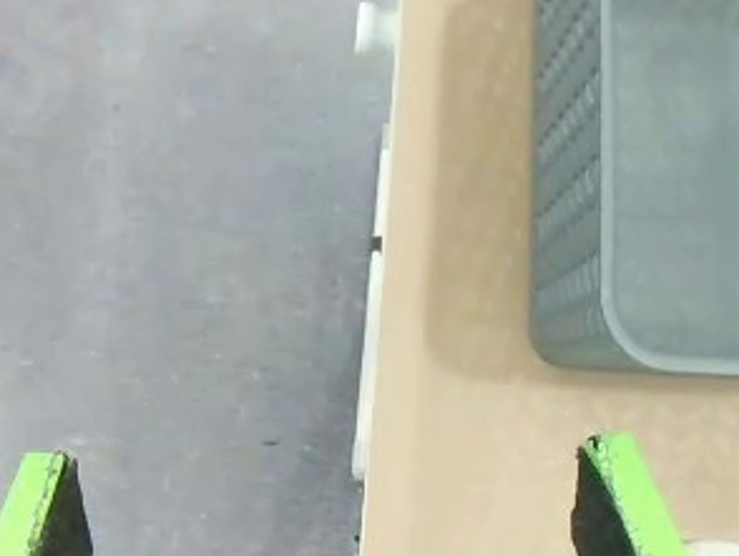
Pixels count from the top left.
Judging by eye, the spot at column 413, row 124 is 43.0 cm from the camera.
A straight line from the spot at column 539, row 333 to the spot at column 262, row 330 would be 90.0 cm long.
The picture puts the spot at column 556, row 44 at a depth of 39.4 cm.
